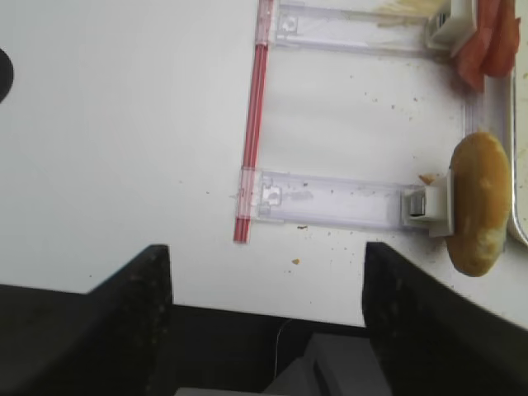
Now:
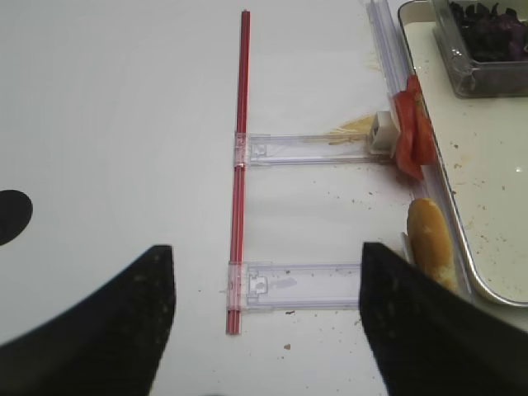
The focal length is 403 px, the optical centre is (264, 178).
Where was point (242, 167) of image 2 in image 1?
[265, 47]
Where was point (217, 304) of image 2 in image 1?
[225, 210]
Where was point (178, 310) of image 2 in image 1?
[183, 211]
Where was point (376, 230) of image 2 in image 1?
[414, 149]
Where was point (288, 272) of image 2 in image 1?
[305, 185]
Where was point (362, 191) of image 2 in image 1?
[406, 96]
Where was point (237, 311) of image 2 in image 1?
[246, 219]
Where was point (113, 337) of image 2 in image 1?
on the gripper
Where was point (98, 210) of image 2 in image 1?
[91, 83]
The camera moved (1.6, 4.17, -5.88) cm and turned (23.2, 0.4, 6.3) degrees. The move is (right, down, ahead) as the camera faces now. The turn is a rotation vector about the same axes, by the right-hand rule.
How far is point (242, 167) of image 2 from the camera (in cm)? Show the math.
In image 1: (265, 47)
Lens distortion: small
With the camera's turn undone = (265, 47) rotated by (-23.2, -0.4, -6.3) degrees = (257, 215)
Shift in y = 215 - 167 = 48 px
Pixels from centre = 215 - 178 = 37 px
Depth = (focal length × move down - pixels from centre × move ahead) / shift = (403 × 4.17 - 37 × (-5.88)) / 48 = (1680.51 - (-217.56)) / 48 = 1898.07 / 48 = 39.5 cm
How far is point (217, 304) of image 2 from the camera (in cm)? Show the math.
In image 1: (225, 210)
Lens distortion: small
With the camera's turn undone = (225, 210) rotated by (-23.2, -0.4, -6.3) degrees = (231, 395)
Shift in y = 395 - 304 = 91 px
Pixels from centre = 395 - 178 = 217 px
Depth = (focal length × move down - pixels from centre × move ahead) / shift = (403 × 4.17 - 217 × (-5.88)) / 91 = (1680.51 - (-1275.96)) / 91 = 2956.47 / 91 = 32.5 cm
